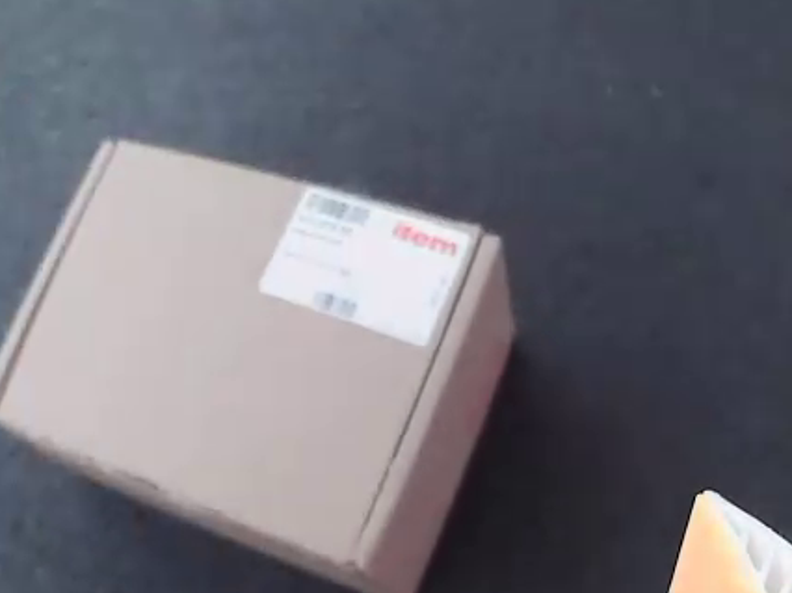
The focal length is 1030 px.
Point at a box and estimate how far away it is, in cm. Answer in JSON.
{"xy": [237, 365], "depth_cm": 37.1}
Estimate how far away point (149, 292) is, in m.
0.392
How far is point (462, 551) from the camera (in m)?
0.415
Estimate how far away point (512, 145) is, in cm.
47.6
